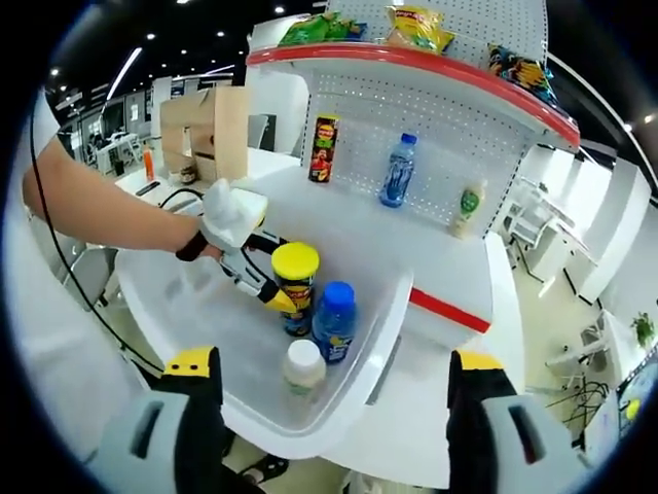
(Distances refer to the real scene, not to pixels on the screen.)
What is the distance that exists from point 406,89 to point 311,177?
0.399 meters

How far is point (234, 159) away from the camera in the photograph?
90.4cm

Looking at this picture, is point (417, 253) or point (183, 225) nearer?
point (183, 225)

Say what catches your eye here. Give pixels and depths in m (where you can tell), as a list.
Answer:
- yellow-lidded chip can (295, 289): 0.305 m
- white counter (432, 258): 0.442 m
- blue-capped water bottle (332, 321)
- white-capped bottle (303, 368): 0.222 m
- white shopping basket (195, 309): 0.404 m

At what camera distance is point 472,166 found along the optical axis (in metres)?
0.501

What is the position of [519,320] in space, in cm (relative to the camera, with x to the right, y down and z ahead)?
(62.0, 25.2, 52.2)

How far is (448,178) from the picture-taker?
55.5 centimetres

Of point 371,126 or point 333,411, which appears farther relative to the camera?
point 371,126

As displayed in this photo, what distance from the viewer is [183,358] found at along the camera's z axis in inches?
2.87

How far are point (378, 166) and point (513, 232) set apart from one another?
2.347 metres

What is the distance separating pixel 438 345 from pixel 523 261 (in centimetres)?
310.9

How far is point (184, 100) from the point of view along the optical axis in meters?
0.703

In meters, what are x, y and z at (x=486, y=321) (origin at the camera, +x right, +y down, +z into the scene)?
(0.272, 0.137, 0.317)

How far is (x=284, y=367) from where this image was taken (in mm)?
240

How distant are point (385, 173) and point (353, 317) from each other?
504 mm

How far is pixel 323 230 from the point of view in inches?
13.95

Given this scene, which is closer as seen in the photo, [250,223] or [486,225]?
[250,223]

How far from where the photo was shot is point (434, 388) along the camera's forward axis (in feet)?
1.162
